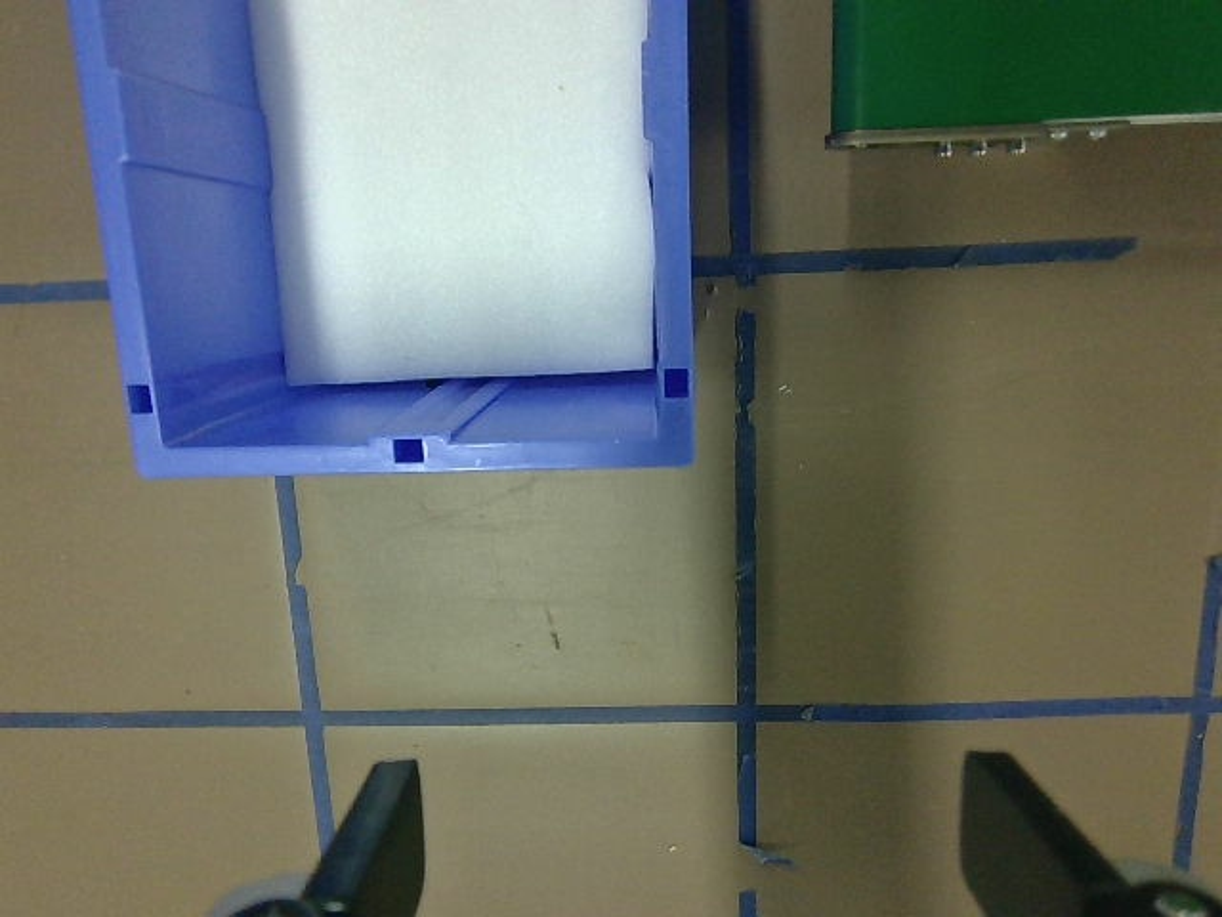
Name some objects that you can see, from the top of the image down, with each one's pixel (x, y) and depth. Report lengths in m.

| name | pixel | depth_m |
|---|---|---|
| green box | [907, 71] | 0.337 |
| blue plastic bin | [178, 140] | 0.326 |
| white foam sheet | [461, 188] | 0.392 |

